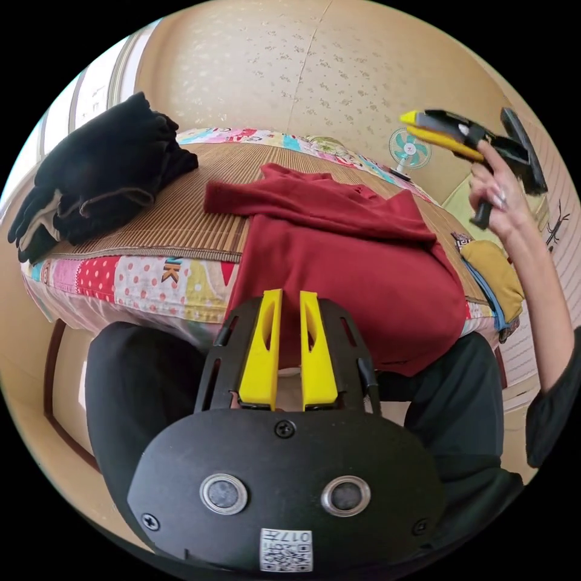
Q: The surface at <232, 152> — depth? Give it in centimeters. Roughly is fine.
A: The surface at <232, 152> sits about 51 centimeters away.
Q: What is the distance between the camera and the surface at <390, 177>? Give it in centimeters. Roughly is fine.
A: 97 centimeters or so.
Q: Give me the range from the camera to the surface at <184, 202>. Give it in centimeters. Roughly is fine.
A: I'd say 25 centimeters.
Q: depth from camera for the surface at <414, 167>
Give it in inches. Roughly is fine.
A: I'd estimate 41 inches.
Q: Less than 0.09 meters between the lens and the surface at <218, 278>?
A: nope
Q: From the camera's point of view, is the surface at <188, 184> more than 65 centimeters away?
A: nope
